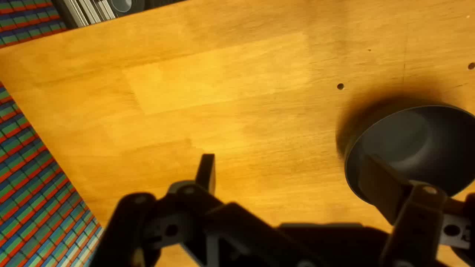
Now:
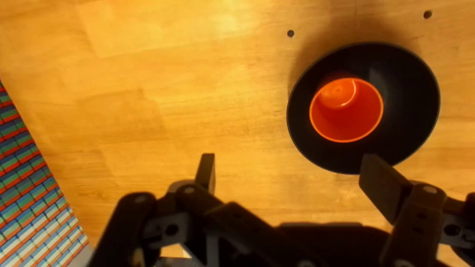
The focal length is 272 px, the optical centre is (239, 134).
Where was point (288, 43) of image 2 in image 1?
[337, 95]
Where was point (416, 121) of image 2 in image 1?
[463, 162]
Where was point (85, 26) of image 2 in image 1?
[132, 88]
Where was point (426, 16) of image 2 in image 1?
[470, 67]
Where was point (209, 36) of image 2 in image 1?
[259, 91]
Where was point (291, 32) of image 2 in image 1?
[341, 85]
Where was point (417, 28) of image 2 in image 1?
[461, 77]
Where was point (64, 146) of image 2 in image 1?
[108, 192]
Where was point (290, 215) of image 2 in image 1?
hidden
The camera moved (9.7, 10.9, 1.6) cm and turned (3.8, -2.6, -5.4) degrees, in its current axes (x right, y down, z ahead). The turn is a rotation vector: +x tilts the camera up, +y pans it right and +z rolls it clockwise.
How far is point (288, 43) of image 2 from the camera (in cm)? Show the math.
In image 1: (337, 95)
Lens distortion: small
With the camera's turn undone = (337, 95) rotated by (-3.8, 2.6, 5.4) degrees = (353, 123)
Disparity in y = 123 − 43 = 80 px
Pixels from centre = 123 − 134 = -11 px
Depth = (focal length × move down − pixels from centre × move ahead) ÷ disparity = (272 × 10.9 − (-11) × 1.6) ÷ 80 = (2964.8 − (-17.6)) ÷ 80 = 2982.4 ÷ 80 = 37.3 cm
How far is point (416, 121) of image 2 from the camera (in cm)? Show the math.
In image 1: (463, 162)
Lens distortion: small
With the camera's turn undone = (463, 162) rotated by (-3.8, 2.6, 5.4) degrees = (483, 205)
Disparity in y = 205 − 121 = 84 px
Pixels from centre = 205 − 134 = 71 px
Depth = (focal length × move down − pixels from centre × move ahead) ÷ disparity = (272 × 10.9 − 71 × 1.6) ÷ 84 = (2964.8 − 113.6) ÷ 84 = 2851.2 ÷ 84 = 33.9 cm
